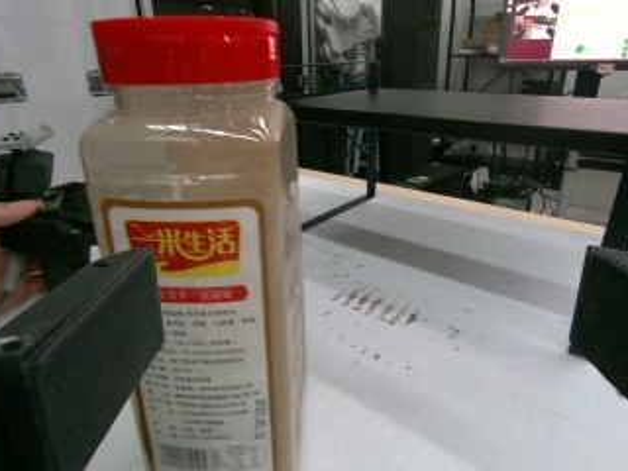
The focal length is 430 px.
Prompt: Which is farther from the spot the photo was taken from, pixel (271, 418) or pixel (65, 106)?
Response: pixel (65, 106)

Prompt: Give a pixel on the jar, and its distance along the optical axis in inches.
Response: (199, 244), 6 inches

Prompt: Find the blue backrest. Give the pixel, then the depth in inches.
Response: No blue backrest in this image

